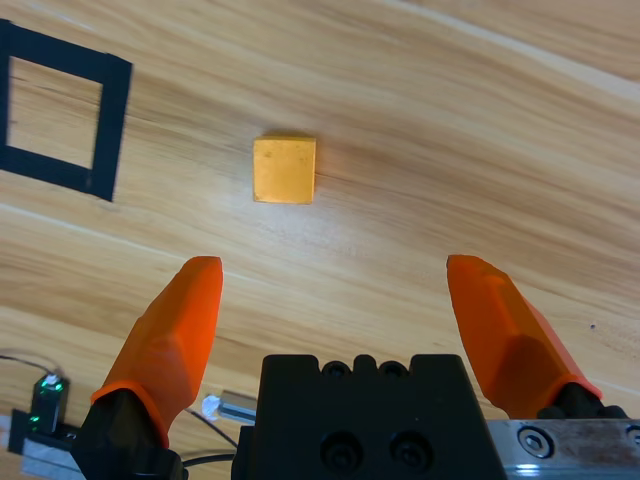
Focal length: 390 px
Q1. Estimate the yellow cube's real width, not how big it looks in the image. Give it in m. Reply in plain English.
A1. The span of the yellow cube from edge to edge is 0.038 meters.

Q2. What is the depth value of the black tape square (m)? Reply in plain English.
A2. In this image, the depth of the black tape square is roughly 0.266 meters.

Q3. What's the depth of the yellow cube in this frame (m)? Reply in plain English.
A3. The z-distance from the camera to the yellow cube is 0.246 meters.

